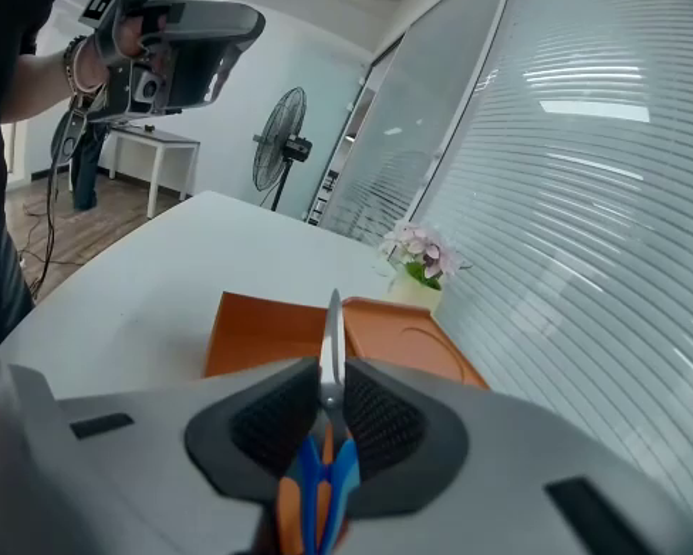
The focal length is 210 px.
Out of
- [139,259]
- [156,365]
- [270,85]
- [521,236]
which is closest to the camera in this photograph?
[156,365]

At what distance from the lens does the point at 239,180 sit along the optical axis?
2090 mm

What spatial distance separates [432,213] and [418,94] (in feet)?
2.122

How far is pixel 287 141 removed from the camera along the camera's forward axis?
49.69 inches

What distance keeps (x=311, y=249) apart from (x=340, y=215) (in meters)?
0.915

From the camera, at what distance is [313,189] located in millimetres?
2352

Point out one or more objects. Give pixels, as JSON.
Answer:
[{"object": "scissors", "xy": [330, 364]}]

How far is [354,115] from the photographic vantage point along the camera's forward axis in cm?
200.5

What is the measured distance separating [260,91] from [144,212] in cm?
169.3

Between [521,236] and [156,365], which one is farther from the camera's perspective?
[521,236]

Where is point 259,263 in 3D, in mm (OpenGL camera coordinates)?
(-155, 24, -361)

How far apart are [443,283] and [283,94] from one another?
8.109 ft

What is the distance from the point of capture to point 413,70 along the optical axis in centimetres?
81.3

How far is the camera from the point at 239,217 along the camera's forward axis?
1.583ft

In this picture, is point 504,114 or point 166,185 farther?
point 166,185

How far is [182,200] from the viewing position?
6.425 feet

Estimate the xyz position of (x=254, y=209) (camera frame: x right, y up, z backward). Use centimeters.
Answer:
(-27.1, 20.0, -58.2)

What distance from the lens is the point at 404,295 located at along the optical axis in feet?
1.363
